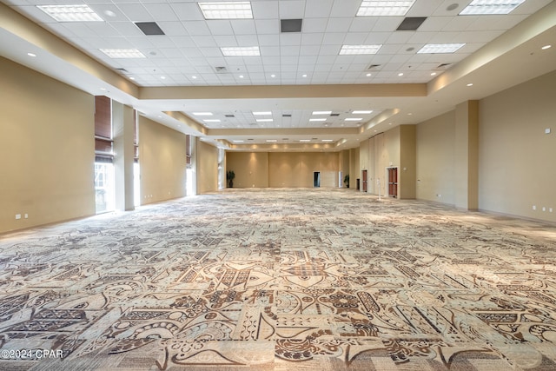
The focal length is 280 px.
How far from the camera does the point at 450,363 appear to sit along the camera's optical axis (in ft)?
6.36

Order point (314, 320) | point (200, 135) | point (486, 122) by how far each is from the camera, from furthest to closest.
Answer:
point (200, 135), point (486, 122), point (314, 320)

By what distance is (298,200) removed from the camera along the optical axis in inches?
623

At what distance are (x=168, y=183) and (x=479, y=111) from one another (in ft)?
50.8

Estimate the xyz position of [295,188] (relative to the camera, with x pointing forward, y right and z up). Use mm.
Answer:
(31844, 2023, -296)

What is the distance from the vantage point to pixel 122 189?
36.4ft

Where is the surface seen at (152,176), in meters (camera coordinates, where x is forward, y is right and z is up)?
(14.46, -6.48, 0.45)

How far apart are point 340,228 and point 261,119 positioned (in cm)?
1090

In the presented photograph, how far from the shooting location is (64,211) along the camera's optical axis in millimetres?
8664

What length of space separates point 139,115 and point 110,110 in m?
1.99

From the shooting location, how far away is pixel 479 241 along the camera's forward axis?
221 inches

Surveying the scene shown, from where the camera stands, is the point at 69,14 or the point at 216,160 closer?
the point at 69,14

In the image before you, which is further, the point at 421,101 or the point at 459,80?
the point at 421,101

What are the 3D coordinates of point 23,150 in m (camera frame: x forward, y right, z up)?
(7.25, -6.59, 0.90)

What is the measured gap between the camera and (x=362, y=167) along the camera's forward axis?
80.4 feet

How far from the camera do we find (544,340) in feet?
7.22

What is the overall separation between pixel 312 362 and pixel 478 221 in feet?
27.4

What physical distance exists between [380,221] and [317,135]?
13.5m

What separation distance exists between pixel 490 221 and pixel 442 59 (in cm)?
501

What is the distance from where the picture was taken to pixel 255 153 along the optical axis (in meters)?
33.4

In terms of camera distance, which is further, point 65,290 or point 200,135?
point 200,135

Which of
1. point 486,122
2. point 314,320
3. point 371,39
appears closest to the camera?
point 314,320

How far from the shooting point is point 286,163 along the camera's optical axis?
3416 centimetres
